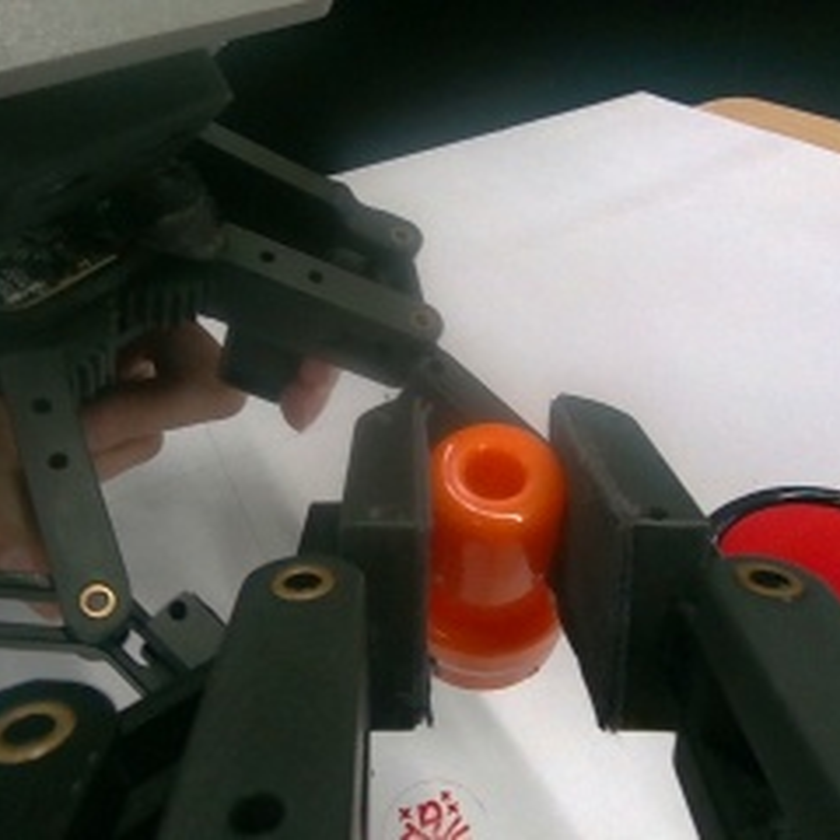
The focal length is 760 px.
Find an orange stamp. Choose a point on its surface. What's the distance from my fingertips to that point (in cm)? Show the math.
Where the fingertips would meet: pixel (482, 463), depth ≈ 11.2 cm
Orange stamp: pixel (488, 561), depth ≈ 9.3 cm
Forward = object depth − fingertip depth = 9.3 − 11.2 = -1.9 cm
Right of the fingertips ≈ -0.1 cm
Down from the fingertips ≈ 1.1 cm
Total distance = √(forward² + right² + down²) = √((-1.9)² + (-0.1)² + 1.1²) = 2.2 cm
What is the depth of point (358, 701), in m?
0.06
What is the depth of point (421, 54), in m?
0.55
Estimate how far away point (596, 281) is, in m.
0.35
